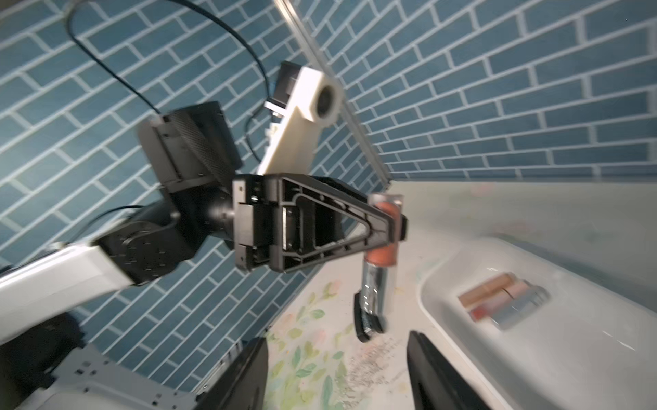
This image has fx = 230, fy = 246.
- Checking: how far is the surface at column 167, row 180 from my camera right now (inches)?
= 7.6
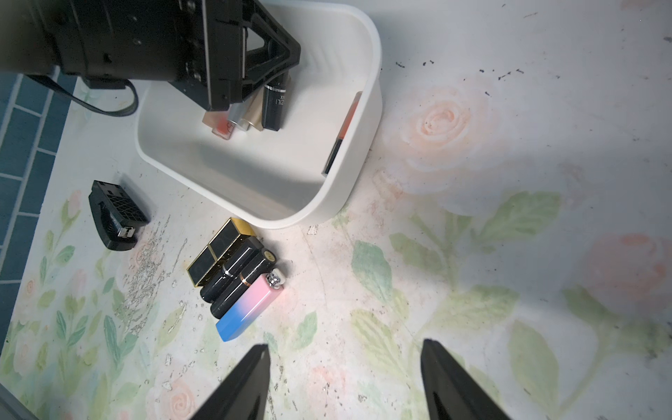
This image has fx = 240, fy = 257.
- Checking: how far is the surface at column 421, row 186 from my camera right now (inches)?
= 7.8
